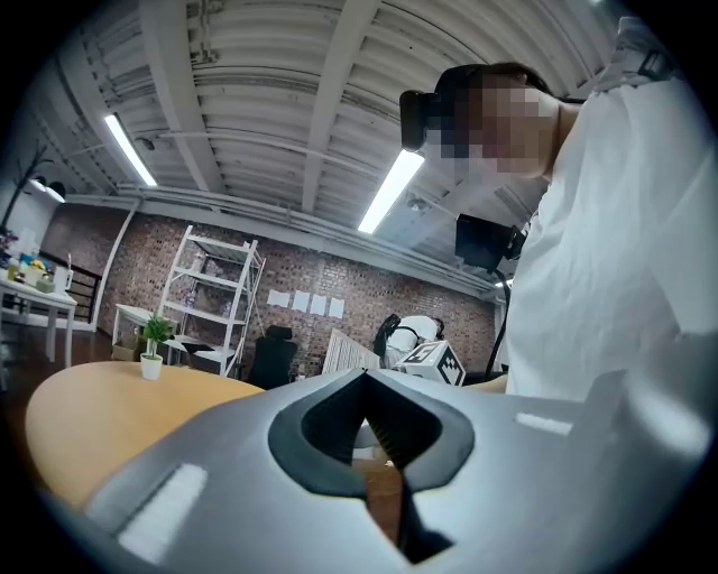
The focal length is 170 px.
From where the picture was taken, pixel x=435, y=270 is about 3.42 meters away.
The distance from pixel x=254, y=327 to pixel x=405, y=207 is 3.02 meters.
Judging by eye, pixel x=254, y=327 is 2.28 meters from the camera.
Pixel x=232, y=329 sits 2.15 meters from the camera.
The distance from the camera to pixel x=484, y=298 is 4.16 meters.
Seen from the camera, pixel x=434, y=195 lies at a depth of 2.18 meters.
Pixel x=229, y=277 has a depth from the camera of 2.30 meters.
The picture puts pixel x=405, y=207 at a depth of 2.55 meters.
